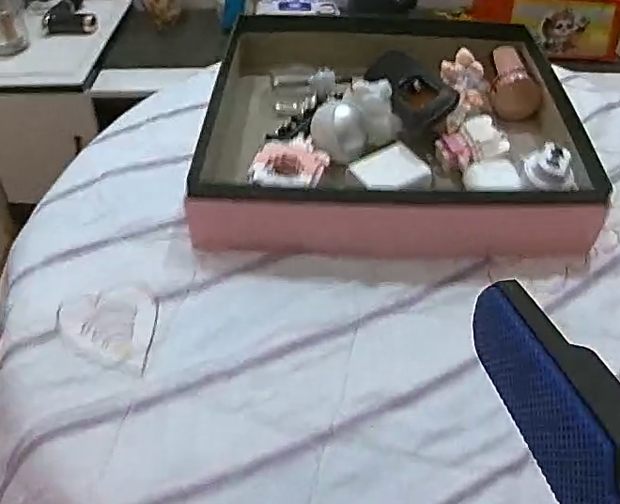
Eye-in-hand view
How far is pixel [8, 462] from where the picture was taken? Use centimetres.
30.7 centimetres.

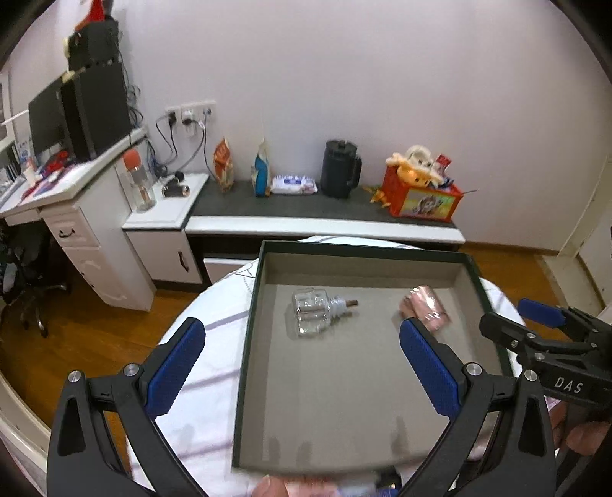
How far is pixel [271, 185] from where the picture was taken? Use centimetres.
99.5 centimetres.

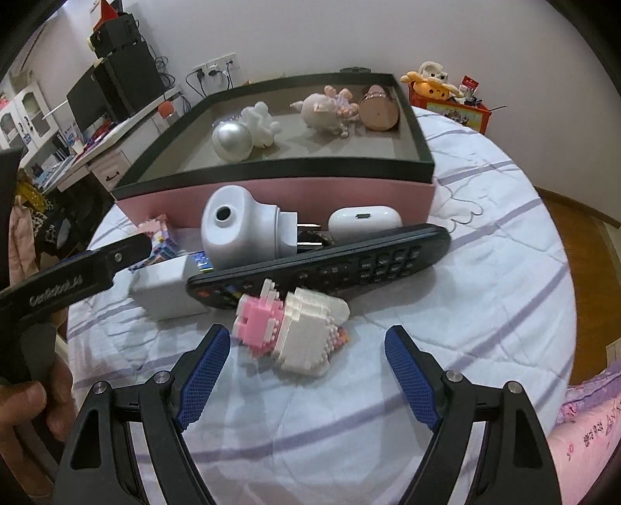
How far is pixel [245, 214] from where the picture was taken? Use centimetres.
11.8 centimetres.

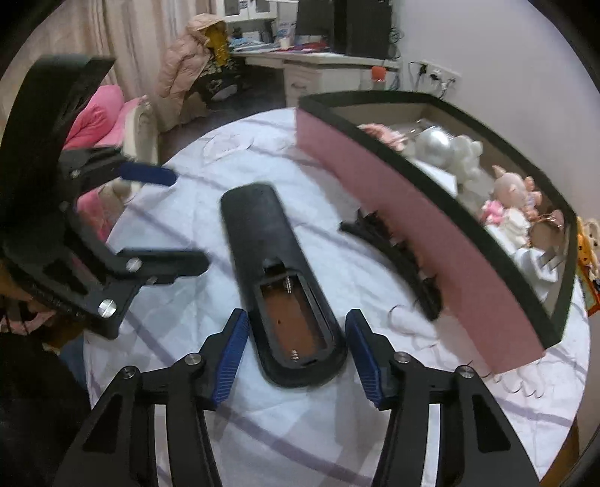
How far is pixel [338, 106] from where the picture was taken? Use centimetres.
21.4 centimetres.

